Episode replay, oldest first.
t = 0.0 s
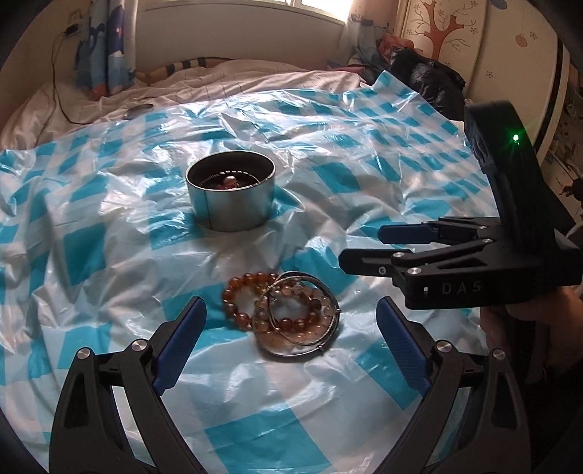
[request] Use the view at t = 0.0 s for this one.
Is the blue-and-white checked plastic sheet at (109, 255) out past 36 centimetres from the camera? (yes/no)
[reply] no
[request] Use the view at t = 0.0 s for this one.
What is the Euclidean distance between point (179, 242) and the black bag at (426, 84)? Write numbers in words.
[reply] one hundred centimetres
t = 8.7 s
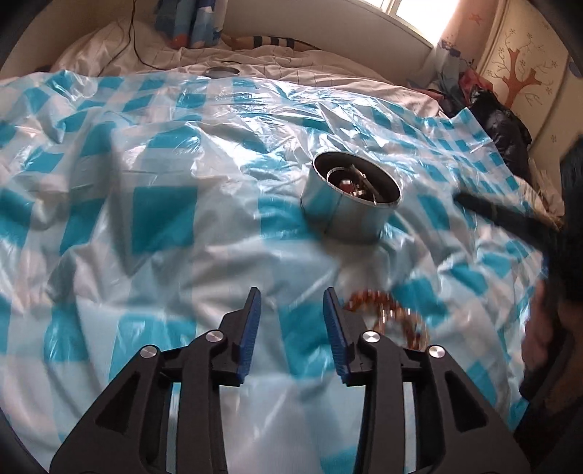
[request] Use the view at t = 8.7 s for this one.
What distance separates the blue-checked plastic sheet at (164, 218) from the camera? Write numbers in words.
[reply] sixteen centimetres
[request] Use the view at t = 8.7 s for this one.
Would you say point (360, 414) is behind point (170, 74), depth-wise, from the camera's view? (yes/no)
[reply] no
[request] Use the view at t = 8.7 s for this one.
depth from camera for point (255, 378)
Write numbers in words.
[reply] eleven centimetres
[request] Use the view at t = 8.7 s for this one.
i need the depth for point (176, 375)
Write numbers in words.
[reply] six centimetres
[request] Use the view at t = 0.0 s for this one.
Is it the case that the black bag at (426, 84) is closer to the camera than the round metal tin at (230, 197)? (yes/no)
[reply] no
